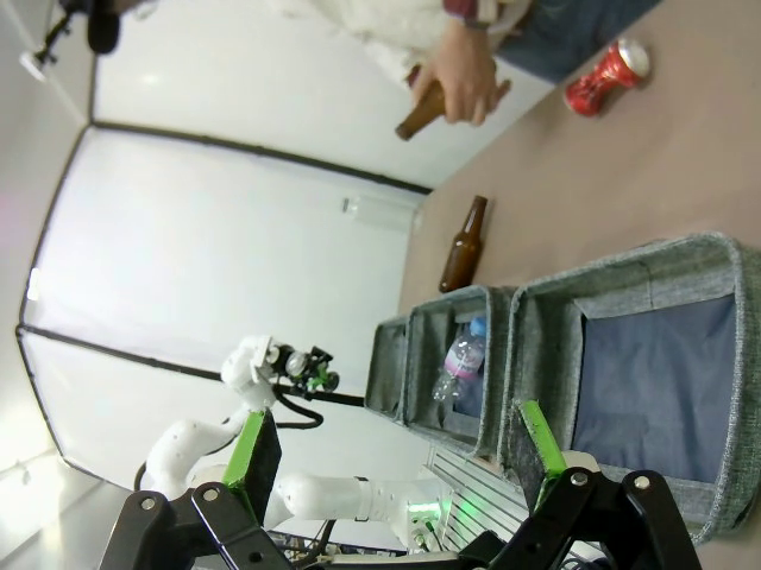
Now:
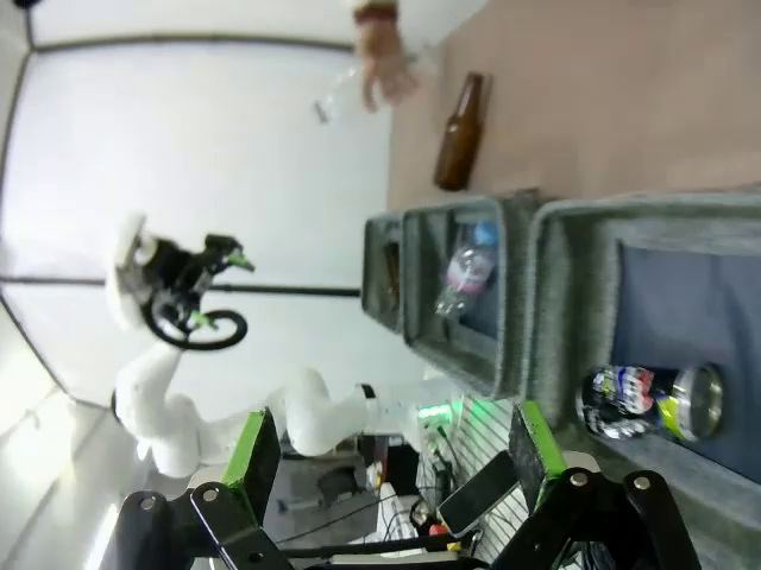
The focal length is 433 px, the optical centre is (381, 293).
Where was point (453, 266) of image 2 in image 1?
[450, 355]
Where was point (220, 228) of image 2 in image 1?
[241, 325]
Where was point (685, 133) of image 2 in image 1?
[632, 224]
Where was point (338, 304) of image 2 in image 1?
[345, 407]
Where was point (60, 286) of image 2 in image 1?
[80, 347]
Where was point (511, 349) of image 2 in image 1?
[493, 409]
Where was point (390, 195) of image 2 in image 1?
[401, 309]
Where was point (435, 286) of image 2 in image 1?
[434, 378]
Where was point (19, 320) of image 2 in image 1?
[33, 371]
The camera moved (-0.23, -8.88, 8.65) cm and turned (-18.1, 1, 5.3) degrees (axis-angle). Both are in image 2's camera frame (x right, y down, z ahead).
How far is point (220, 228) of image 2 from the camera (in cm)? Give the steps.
In image 1: (241, 325)
Lens distortion: too large to triangulate
Depth by eye ~ 133.9 cm
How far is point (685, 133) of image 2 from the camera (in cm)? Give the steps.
In image 1: (632, 224)
Lens distortion: too large to triangulate
Depth by eye ~ 27.8 cm
